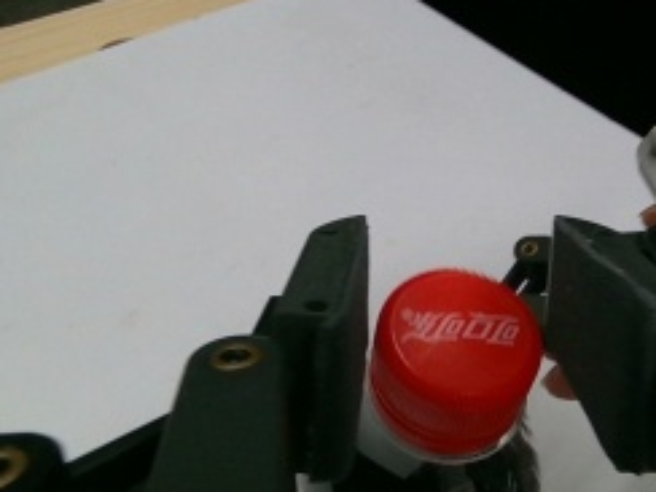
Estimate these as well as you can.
The camera sees the spot at (162, 9) at a depth of 54 centimetres.
The camera sees the spot at (194, 385) at a depth of 7 centimetres.
The camera sees the spot at (36, 211) at a depth of 36 centimetres.
The camera sees the spot at (22, 47) at a depth of 48 centimetres.
The camera sees the spot at (522, 232) at a depth of 37 centimetres.
